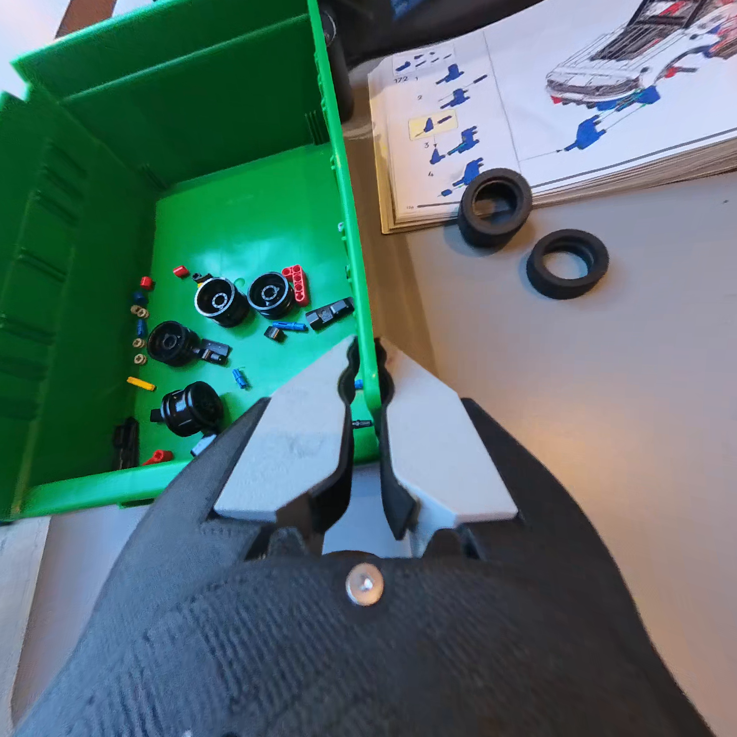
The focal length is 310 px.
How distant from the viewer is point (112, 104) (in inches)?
8.97

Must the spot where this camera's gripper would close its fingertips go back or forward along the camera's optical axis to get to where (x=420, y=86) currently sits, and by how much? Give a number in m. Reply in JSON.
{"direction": "forward", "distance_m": 0.115}

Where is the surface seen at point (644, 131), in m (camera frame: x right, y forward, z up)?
(0.176, 0.197, 0.151)

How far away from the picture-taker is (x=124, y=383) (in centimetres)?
22.4

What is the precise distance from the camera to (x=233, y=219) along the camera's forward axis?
0.263m

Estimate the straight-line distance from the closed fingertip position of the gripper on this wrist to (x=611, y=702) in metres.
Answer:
0.131

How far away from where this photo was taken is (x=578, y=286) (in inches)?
7.17

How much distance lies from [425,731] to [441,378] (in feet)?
0.547

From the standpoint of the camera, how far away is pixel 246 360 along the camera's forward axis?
21.8 cm

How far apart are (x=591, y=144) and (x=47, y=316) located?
36.5 cm

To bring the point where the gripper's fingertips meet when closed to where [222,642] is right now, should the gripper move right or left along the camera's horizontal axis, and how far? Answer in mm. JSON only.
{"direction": "left", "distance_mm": 20}

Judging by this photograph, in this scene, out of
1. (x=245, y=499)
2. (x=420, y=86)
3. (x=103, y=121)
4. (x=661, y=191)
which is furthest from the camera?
(x=420, y=86)

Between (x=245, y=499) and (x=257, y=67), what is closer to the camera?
(x=245, y=499)

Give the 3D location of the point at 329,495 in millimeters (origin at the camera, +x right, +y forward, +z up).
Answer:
(-9, 70, -29)

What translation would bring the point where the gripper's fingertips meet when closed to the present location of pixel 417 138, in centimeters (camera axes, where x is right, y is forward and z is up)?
(3.9, 9.5, 16.9)

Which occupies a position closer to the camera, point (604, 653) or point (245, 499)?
point (604, 653)

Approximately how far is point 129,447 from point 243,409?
3.17 inches

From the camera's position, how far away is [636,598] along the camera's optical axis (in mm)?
145

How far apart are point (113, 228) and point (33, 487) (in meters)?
0.190

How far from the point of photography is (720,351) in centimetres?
17.0

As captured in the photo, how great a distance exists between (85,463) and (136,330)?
0.101 m

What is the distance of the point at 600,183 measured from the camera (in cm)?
20.4

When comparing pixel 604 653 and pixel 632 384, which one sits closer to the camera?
pixel 604 653

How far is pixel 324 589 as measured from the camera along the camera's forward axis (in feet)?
0.161

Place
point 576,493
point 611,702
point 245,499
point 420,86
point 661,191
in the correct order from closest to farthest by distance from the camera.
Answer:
point 611,702, point 245,499, point 576,493, point 661,191, point 420,86

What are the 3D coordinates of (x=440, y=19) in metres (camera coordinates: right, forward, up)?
(0.064, 0.276, 0.311)

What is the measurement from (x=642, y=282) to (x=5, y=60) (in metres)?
0.562
